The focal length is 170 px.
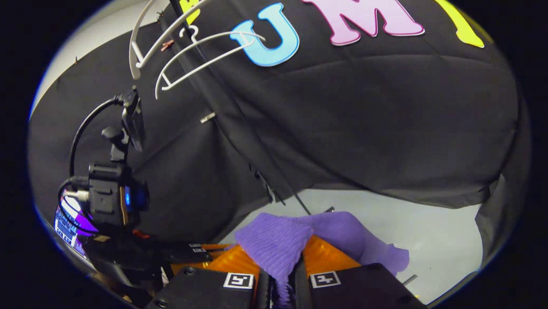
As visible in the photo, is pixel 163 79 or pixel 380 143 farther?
pixel 163 79

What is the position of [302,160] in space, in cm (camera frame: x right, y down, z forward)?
(17.3, 4.0, 100.5)

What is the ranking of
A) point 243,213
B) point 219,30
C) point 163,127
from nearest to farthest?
point 219,30, point 163,127, point 243,213

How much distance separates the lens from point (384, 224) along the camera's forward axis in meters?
0.66

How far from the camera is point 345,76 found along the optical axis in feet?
1.69

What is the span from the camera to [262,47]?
1.888 ft

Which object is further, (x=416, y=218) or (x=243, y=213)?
(x=243, y=213)

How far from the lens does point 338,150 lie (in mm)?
803

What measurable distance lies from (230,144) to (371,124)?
0.87 m

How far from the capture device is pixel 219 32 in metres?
0.58

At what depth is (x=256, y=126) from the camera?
1.00 meters

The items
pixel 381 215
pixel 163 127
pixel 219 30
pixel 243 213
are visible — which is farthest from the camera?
pixel 243 213

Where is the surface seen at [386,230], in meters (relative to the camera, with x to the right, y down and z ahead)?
(0.560, 0.433, 0.633)

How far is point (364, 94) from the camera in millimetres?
526

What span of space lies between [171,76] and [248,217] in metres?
1.22

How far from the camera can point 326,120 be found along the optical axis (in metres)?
0.71

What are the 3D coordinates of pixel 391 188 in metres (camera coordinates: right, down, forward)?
(0.653, 0.216, 0.771)

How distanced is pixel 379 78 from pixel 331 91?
20.3cm

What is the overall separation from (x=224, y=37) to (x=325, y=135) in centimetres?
73.8

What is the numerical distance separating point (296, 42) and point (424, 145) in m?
0.69

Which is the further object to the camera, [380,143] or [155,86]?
[155,86]

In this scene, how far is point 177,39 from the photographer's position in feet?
2.21

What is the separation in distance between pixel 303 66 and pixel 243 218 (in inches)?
46.40
